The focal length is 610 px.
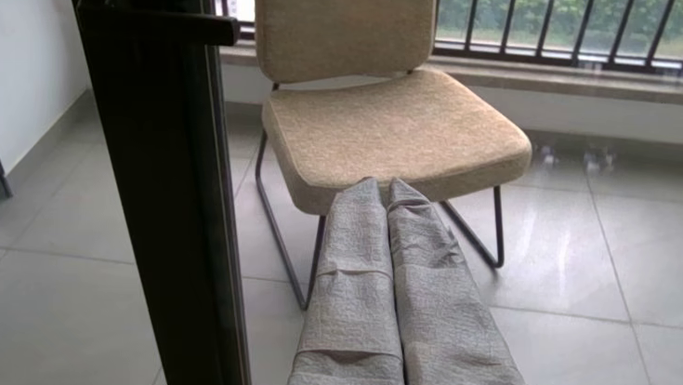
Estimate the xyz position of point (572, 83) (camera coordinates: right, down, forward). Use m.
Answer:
(0.762, -0.354, 2.046)

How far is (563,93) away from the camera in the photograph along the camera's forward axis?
206.9cm

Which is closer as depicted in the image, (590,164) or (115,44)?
(115,44)

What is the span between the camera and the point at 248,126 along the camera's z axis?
7.357ft

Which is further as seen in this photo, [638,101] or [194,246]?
[638,101]

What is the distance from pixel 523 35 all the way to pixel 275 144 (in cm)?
103.0

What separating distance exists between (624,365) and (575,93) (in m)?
0.968

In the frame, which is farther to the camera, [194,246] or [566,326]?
[566,326]

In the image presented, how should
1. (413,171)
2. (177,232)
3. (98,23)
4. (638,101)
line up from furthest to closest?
(638,101) > (413,171) > (177,232) > (98,23)

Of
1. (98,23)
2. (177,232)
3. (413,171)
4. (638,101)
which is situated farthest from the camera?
(638,101)

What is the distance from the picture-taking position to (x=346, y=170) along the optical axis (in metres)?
1.387

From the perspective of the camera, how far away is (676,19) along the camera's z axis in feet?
6.641

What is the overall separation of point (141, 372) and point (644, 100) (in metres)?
1.769

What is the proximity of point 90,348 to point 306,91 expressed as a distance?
87.5cm

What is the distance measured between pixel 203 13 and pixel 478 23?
1818 mm

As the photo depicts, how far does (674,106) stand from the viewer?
2.054m

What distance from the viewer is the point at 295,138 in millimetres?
1500

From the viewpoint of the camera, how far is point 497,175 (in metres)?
1.471

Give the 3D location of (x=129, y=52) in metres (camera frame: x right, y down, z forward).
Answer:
(-0.159, -0.104, 0.464)

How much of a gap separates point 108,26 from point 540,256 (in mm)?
1536

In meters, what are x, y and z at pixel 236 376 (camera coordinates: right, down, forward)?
(-0.131, 0.231, 0.742)

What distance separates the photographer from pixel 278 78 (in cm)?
170.9

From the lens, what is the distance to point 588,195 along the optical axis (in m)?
1.954
